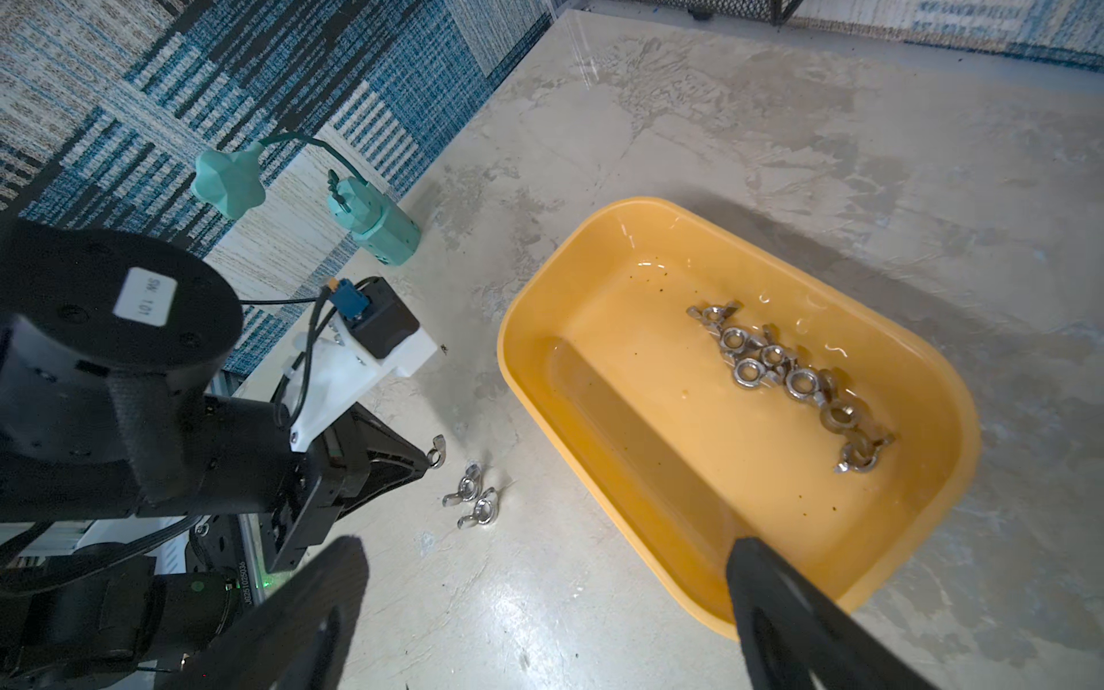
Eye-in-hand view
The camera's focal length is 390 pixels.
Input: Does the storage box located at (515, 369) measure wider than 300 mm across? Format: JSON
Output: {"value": false}
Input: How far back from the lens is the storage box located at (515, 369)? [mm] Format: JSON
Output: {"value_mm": 291}
